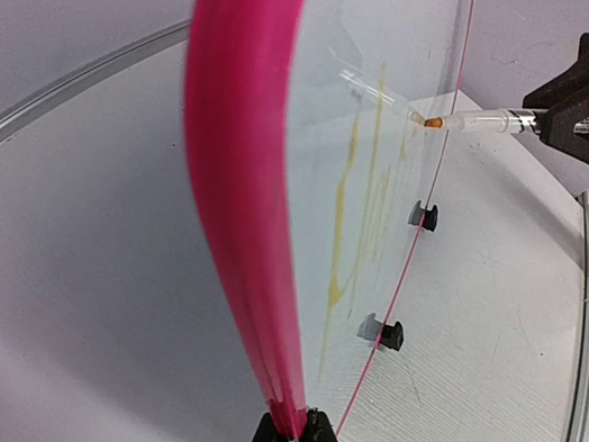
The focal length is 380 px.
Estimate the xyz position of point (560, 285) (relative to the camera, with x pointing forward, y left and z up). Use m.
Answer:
(0.474, -0.400, -0.094)

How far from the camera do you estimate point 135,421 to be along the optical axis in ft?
0.76

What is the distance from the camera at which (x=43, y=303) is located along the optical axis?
248mm

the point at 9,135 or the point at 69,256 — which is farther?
the point at 9,135

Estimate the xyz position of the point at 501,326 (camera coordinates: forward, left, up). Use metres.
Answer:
(0.390, -0.242, -0.122)

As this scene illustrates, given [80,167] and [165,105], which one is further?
[165,105]

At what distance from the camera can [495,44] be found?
0.60m

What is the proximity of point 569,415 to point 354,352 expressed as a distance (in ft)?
1.08

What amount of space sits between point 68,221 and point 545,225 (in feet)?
2.15

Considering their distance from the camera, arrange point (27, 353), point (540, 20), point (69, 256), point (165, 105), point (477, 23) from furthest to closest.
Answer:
point (477, 23) > point (540, 20) > point (165, 105) > point (69, 256) > point (27, 353)

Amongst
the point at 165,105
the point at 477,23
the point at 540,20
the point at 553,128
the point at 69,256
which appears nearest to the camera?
the point at 553,128

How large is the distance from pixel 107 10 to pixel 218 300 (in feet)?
1.19

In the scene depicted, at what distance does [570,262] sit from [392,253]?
0.38m

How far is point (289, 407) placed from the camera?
72mm

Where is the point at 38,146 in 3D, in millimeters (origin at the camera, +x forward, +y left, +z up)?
(314, 251, 74)

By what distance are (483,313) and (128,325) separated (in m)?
0.36

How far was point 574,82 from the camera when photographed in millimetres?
134

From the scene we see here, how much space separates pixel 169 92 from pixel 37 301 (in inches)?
10.53

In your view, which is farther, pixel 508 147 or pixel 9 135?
pixel 508 147

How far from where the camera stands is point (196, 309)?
291 millimetres

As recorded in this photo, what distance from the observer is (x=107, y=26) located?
0.39m

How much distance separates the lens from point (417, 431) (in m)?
0.29

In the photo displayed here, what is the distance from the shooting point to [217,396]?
261mm
